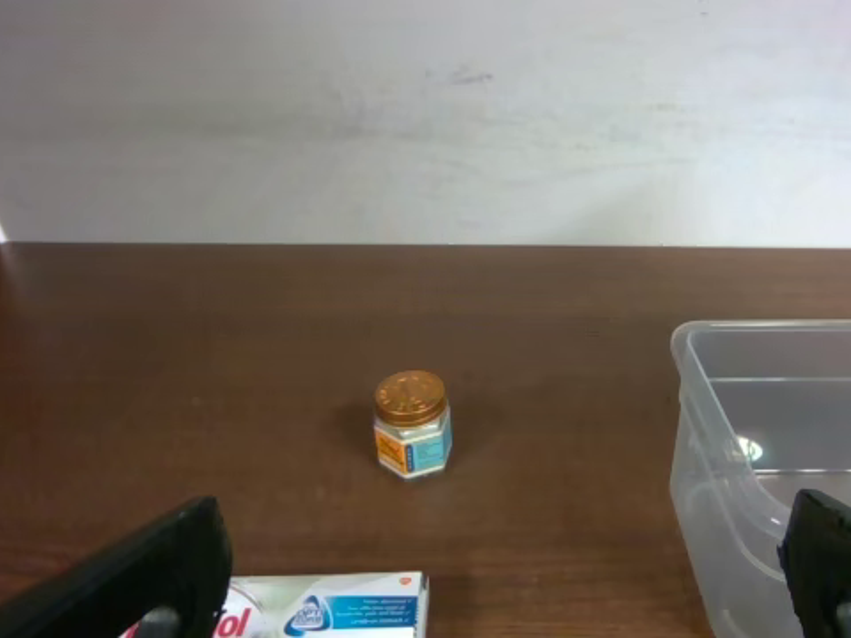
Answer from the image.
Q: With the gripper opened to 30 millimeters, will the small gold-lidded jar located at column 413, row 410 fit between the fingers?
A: No.
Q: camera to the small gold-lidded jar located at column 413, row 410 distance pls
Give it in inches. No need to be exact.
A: Depth: 13 inches.
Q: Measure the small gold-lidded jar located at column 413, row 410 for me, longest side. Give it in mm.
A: I'd put the small gold-lidded jar located at column 413, row 410 at 61 millimeters.
